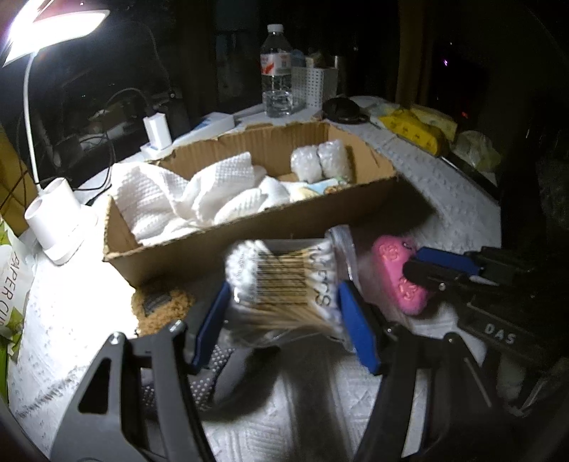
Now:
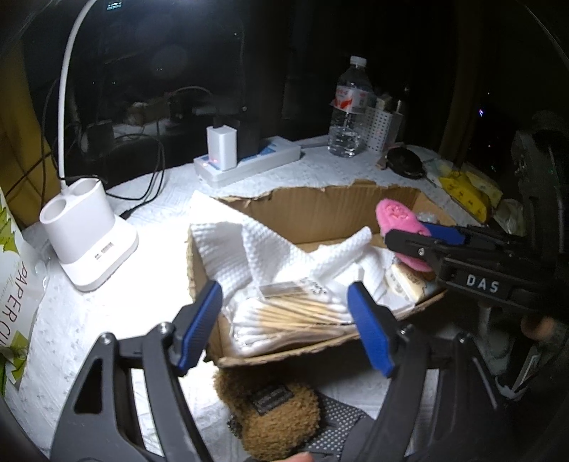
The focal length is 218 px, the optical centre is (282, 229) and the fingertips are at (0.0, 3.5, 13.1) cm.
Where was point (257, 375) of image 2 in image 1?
[152, 286]
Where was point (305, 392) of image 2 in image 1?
[182, 297]
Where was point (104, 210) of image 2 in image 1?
[71, 201]
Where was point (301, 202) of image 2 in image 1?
[201, 153]
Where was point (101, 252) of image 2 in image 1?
[71, 232]
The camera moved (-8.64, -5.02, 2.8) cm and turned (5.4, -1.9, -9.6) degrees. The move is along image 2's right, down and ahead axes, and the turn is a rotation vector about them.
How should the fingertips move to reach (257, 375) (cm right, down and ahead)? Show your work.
Match in image 1: (152, 286)
Lens distortion: too large to triangulate
Depth: about 11.2 cm
Right of the camera: about -1.5 cm
Down from the camera: about 9.0 cm
From the fingertips = (right, down, depth) - fingertips = (-1.5, 9.0, 11.2) - (0.0, 3.5, 13.1) = (-1.5, 5.5, -1.9) cm
Between the fingers? no
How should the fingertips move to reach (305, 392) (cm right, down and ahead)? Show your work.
Match in image 1: (182, 297)
Lens distortion: too large to triangulate
Depth: about 10.4 cm
Right of the camera: about 1.4 cm
Down from the camera: about 9.9 cm
From the fingertips = (right, down, depth) - fingertips = (1.4, 9.9, 10.4) - (0.0, 3.5, 13.1) = (1.4, 6.4, -2.7) cm
Between the fingers? no
